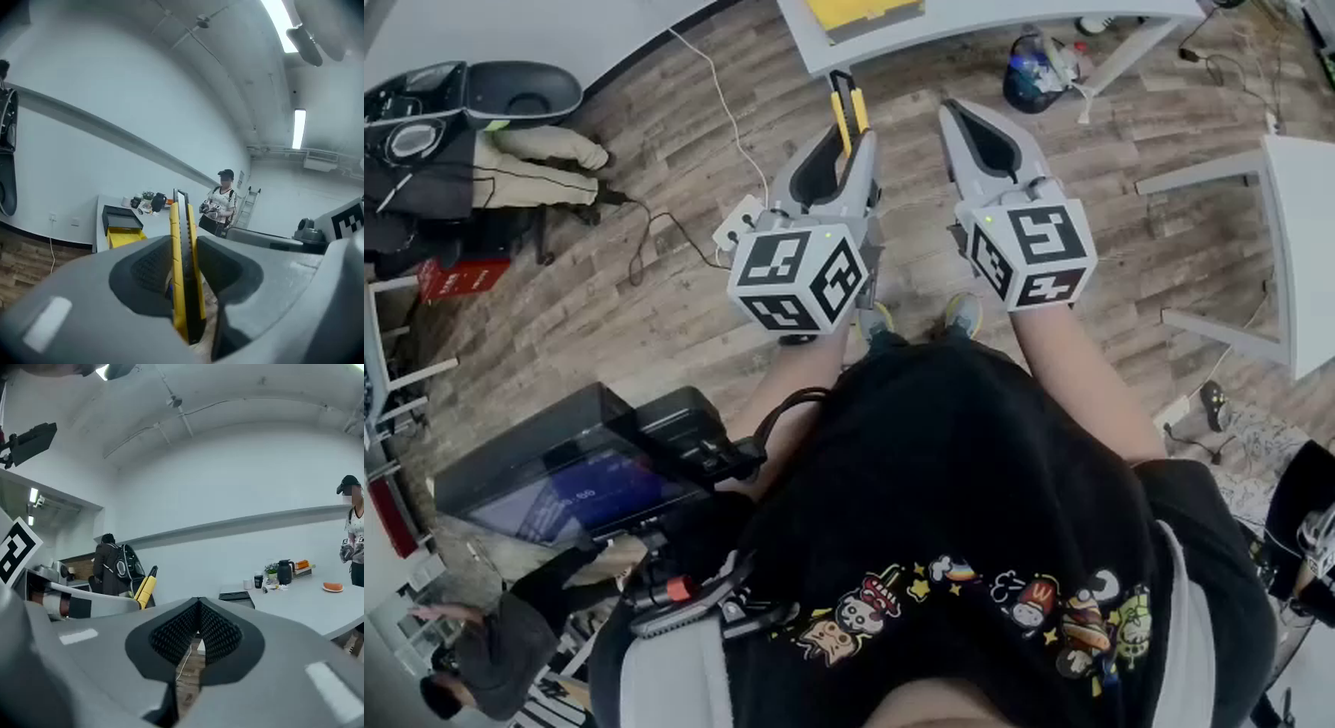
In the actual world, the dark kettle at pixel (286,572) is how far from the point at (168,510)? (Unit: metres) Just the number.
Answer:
1.6
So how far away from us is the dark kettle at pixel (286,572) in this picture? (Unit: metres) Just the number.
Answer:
0.8
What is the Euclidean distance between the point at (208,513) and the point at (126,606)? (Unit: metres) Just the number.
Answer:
1.3
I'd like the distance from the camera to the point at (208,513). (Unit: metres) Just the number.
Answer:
1.3
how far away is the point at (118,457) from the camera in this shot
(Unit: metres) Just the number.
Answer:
2.1
